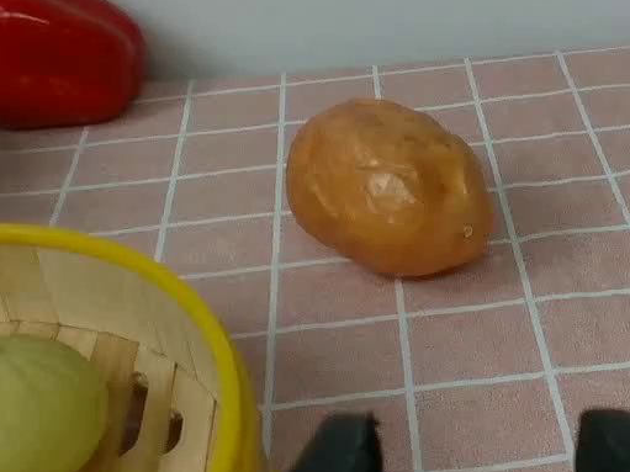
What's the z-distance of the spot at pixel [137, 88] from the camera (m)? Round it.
0.58 m
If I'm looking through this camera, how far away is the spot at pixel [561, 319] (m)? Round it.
0.40 m
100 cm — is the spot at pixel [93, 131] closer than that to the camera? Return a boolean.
true
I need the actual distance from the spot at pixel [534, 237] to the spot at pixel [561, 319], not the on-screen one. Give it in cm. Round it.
5 cm
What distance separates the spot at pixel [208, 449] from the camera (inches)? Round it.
14 in
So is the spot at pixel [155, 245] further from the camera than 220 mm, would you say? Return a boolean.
true
